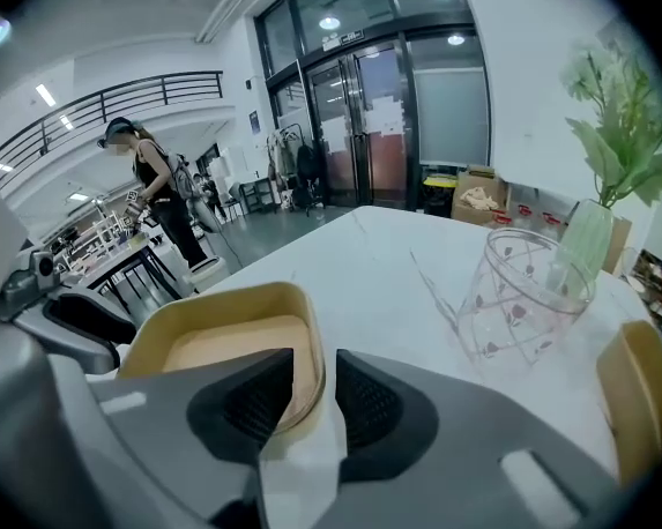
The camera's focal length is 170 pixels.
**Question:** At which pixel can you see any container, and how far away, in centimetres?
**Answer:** (224, 336), 14 centimetres

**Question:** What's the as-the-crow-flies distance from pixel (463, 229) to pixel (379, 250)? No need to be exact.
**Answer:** About 19 centimetres

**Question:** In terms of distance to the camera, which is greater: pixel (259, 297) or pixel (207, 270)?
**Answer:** Pixel (207, 270)

